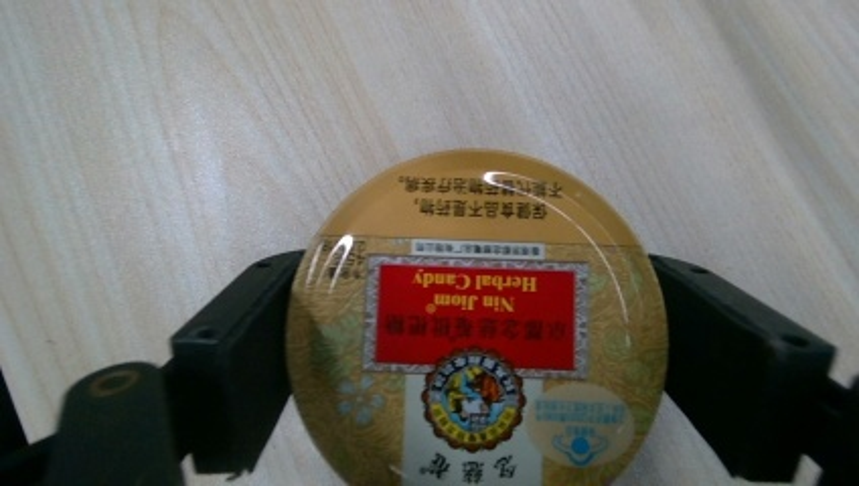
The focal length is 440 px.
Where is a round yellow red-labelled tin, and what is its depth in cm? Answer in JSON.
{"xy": [479, 339], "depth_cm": 8.1}
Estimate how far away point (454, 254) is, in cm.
8.2
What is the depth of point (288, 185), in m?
0.107
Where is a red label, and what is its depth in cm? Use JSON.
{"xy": [452, 308], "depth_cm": 8.1}
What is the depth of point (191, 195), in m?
0.107
